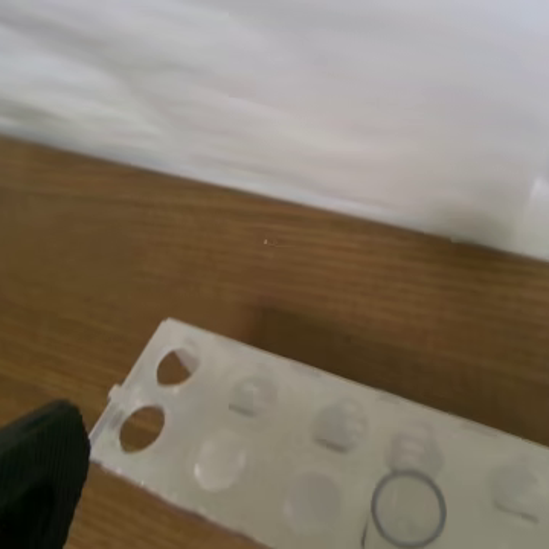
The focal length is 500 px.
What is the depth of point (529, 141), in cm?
24.2
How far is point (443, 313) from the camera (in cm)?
28.4
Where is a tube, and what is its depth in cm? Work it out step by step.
Pixel: (406, 508)
Edge pixels: (372, 506), (445, 511)
Apparent size = sqrt((445 - 372)^2 + (511 - 506)^2) = 73 px
Actual size ≈ 2.1 cm
Depth = focal length * actual size / apparent size = 500 * 2.1 / 73 = 14.4 cm
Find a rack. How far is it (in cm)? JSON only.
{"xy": [250, 435], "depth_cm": 16.2}
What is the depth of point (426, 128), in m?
0.258
